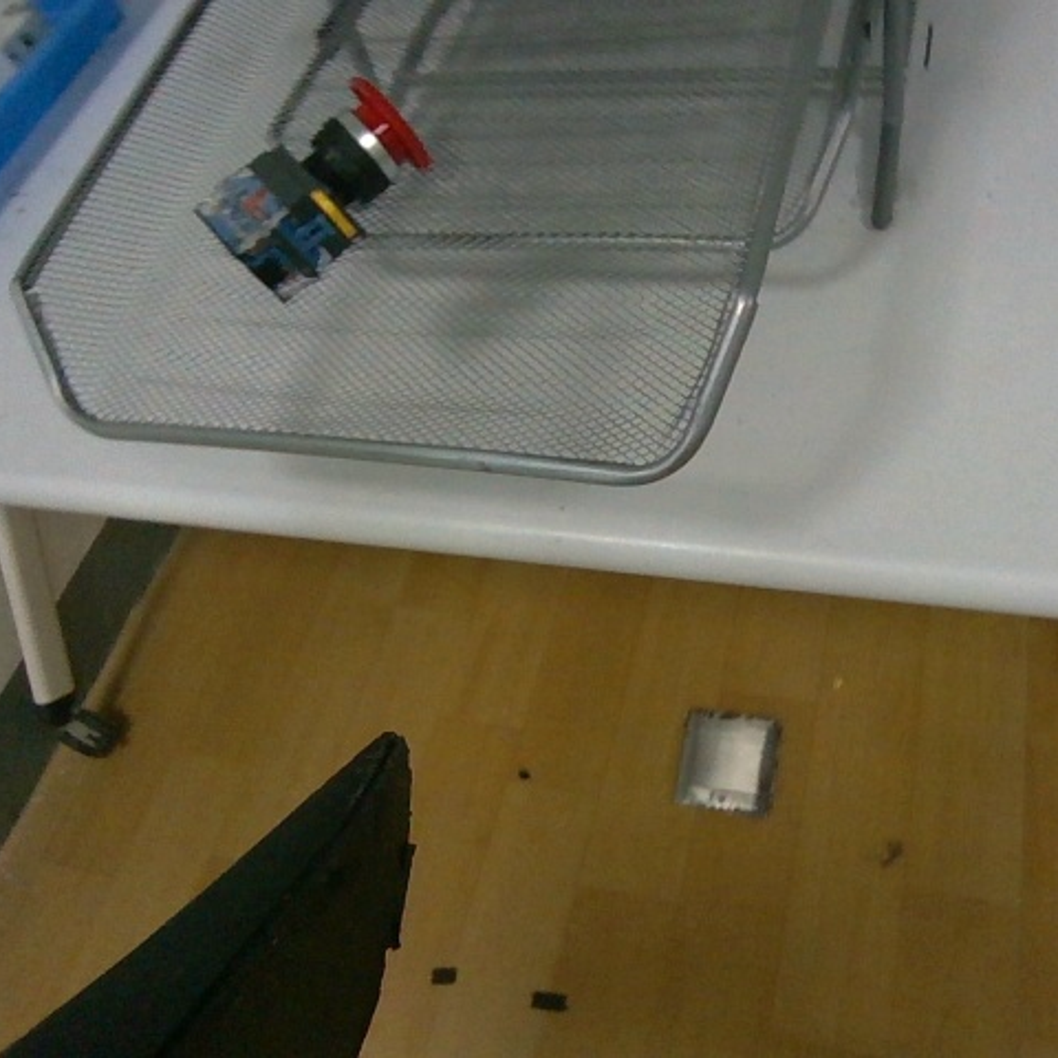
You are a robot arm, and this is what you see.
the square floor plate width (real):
11 centimetres
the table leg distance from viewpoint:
117 centimetres
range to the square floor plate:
107 centimetres
